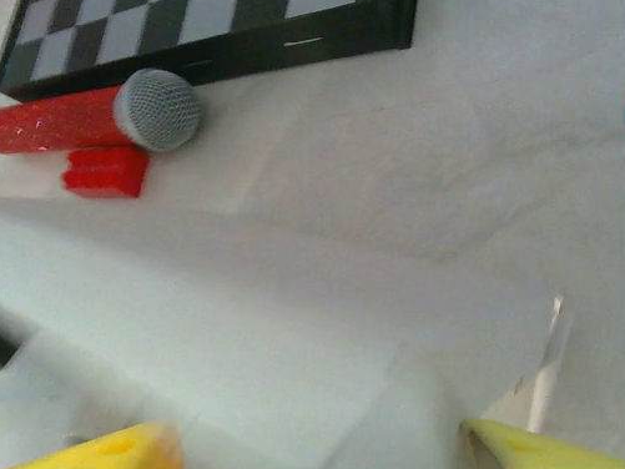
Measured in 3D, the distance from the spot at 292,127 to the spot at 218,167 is 5.7 centimeters.
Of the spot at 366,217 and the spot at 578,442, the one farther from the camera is the spot at 366,217.
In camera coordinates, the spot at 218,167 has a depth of 32.0 centimeters.
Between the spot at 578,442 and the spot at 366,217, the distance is 13.7 centimeters.
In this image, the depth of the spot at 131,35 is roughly 33.9 centimeters.
